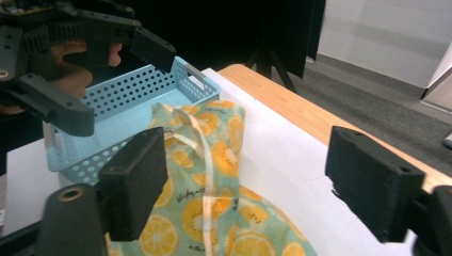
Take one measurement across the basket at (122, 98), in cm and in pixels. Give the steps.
Actual span ≈ 31.2 cm
Edge pixels: (48, 165), (192, 66)
Span in the image = √((192 − 48)² + (165 − 66)²) = 175 px
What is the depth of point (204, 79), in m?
0.457
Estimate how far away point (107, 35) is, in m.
0.185
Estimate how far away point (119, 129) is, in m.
0.496
